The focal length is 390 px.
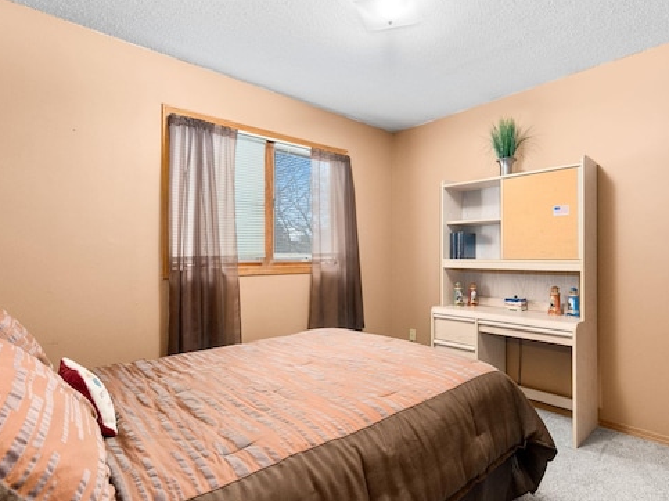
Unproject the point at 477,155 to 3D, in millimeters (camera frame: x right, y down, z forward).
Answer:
(1299, -853, 3479)

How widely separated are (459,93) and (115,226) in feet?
9.18

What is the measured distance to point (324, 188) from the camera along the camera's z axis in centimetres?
360

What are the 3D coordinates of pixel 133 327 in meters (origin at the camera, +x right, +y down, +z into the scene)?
(-1.33, 0.52, 2.66)

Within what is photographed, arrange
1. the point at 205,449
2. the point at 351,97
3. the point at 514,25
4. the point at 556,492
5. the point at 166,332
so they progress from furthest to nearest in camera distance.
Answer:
the point at 351,97, the point at 166,332, the point at 514,25, the point at 556,492, the point at 205,449

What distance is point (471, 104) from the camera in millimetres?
3478

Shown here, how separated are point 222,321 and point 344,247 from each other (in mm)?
1345

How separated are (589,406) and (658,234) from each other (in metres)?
1.23

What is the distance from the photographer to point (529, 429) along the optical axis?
1673mm

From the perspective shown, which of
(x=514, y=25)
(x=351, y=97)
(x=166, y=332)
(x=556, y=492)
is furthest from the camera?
(x=351, y=97)

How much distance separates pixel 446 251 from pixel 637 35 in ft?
6.32

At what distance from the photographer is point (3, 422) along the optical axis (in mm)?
759

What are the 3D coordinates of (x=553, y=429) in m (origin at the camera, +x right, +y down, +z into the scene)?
(1.54, 1.26, 2.60)

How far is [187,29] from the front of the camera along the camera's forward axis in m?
2.52

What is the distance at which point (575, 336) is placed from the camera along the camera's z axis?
2.36m

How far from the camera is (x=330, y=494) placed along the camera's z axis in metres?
1.03

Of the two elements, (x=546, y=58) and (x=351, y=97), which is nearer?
(x=546, y=58)

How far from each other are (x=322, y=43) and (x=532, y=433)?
2.55m

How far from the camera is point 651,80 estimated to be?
8.15ft

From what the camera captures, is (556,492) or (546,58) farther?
(546,58)

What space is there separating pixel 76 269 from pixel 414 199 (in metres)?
2.94

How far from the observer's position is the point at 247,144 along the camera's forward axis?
10.6ft

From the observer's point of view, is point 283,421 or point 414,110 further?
point 414,110
